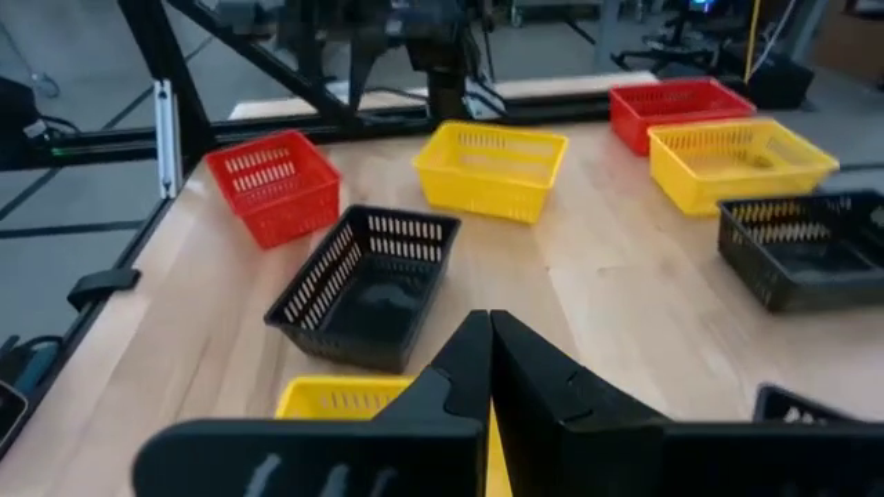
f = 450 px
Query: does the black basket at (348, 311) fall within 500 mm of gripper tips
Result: Yes
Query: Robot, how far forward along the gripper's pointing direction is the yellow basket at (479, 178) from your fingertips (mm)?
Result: I'd say 351 mm.
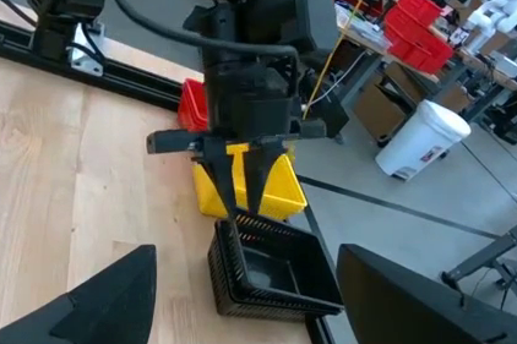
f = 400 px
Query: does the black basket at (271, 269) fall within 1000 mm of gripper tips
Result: Yes
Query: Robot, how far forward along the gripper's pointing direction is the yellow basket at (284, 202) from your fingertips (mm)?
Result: I'd say 411 mm.
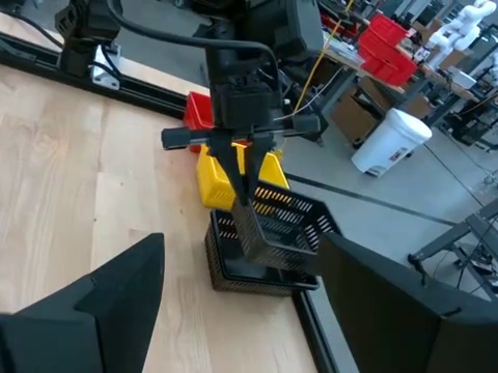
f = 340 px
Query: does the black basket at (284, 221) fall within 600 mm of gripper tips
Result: Yes
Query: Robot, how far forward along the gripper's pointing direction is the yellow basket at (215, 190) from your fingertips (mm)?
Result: I'd say 390 mm.
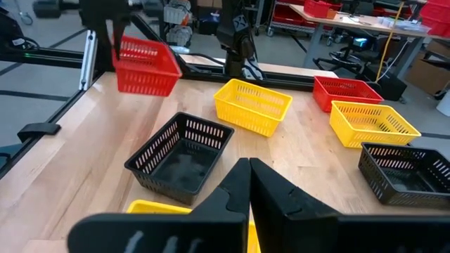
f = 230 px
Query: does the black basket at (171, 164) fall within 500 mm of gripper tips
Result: Yes
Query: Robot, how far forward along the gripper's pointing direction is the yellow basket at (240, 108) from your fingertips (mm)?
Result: I'd say 343 mm.
